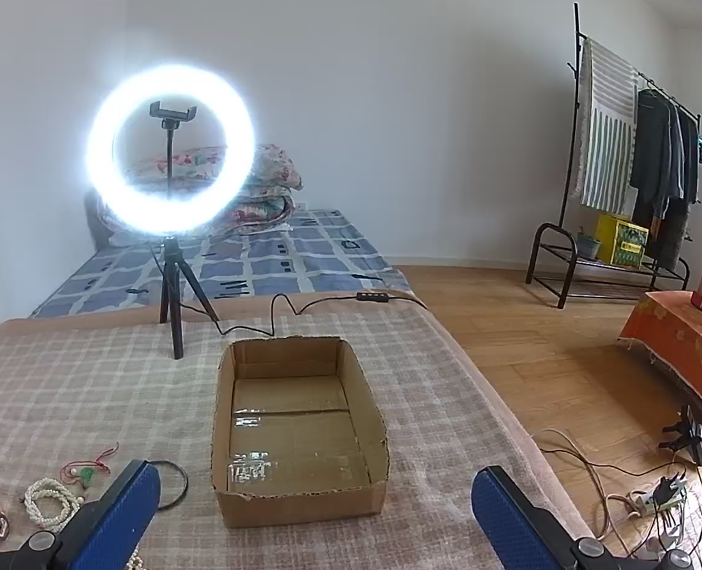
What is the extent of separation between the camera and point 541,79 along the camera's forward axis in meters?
1.79

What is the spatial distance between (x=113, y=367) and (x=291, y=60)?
1.58 meters

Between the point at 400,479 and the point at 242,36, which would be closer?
the point at 400,479

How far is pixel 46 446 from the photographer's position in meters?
0.34

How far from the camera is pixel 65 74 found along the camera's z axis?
2.687 feet

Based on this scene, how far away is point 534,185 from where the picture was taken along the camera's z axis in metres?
2.04

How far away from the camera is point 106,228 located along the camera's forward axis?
4.156 ft

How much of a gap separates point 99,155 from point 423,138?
64.98 inches

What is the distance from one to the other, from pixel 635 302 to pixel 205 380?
8.502ft

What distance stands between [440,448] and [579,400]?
36.17 inches

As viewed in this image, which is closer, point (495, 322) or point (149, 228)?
point (149, 228)

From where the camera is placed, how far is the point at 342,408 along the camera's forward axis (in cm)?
47.5

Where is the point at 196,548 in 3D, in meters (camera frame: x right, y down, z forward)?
(-0.144, 0.244, 0.269)

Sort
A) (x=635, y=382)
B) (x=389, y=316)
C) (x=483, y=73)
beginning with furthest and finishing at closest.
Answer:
(x=483, y=73), (x=635, y=382), (x=389, y=316)

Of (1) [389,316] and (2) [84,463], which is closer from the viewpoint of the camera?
(2) [84,463]

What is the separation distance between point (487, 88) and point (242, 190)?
4.750 feet

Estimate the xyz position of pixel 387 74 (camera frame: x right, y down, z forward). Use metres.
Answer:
(0.201, -1.055, 1.664)

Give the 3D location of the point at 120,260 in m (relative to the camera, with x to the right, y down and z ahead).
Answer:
(-0.748, -0.109, 1.077)

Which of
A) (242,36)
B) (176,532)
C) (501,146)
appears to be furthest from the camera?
(501,146)

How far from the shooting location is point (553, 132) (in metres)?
1.93

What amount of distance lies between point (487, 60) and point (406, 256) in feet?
4.06

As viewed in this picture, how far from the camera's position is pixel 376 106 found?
1.72 metres

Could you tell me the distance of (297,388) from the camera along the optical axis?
505 mm
